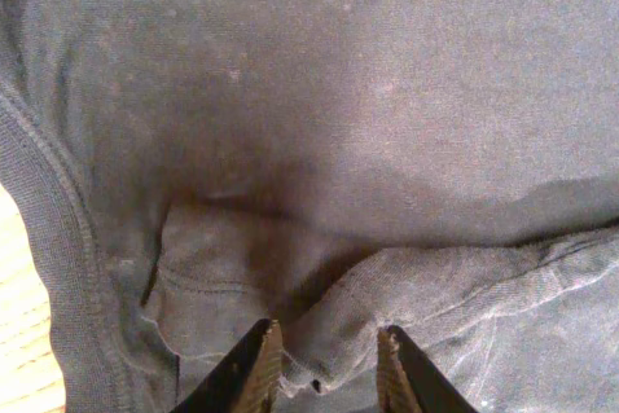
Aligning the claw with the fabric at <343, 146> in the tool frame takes 0.00 meters right and 0.02 meters up.
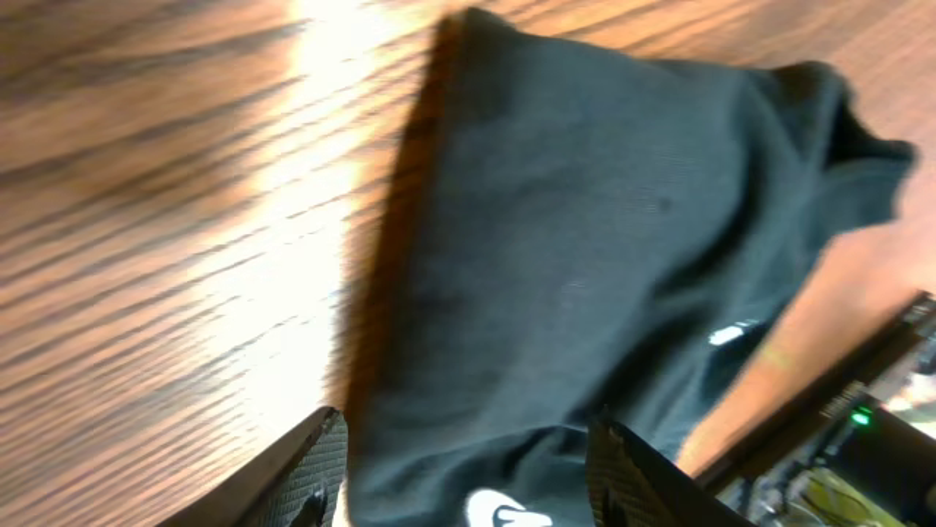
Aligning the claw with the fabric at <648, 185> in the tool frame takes 0.05 meters right and 0.04 meters up.
